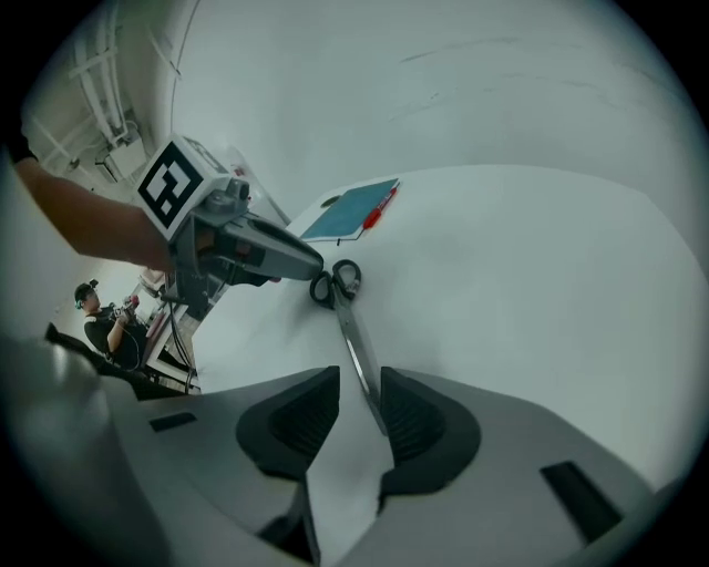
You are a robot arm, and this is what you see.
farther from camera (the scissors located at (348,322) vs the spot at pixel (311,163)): The spot at pixel (311,163).
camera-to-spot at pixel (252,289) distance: 11.6 inches.
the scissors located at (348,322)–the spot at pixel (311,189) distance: 36.4 inches.
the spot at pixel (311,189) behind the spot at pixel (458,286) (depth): 28.0 inches.
